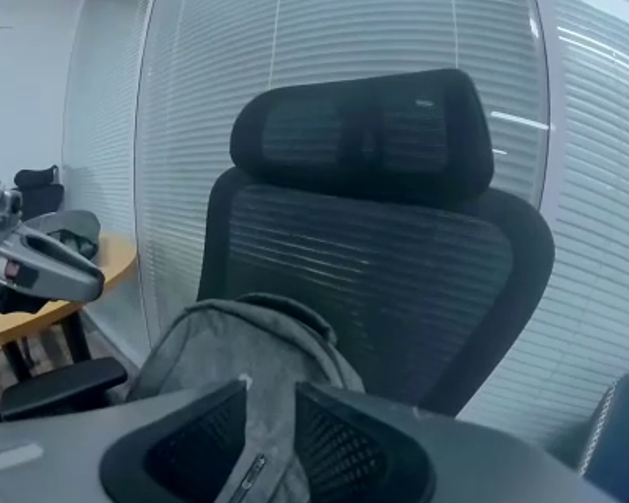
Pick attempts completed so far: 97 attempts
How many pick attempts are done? 97 attempts
Distance of point (158,142) from the lens? approximately 622 mm
what is distance of the bag at pixel (220,345) to the camera approximately 292 mm
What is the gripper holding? Nothing that I can see.
How far from the camera would you say the spot at pixel (246,488) is? approximately 195 mm
How far is the spot at pixel (246,488) to the bag at pixel (220,345)? approximately 188 mm
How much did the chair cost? I can't tell the chair's price from a photo.
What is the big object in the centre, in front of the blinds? A black mesh office chair.
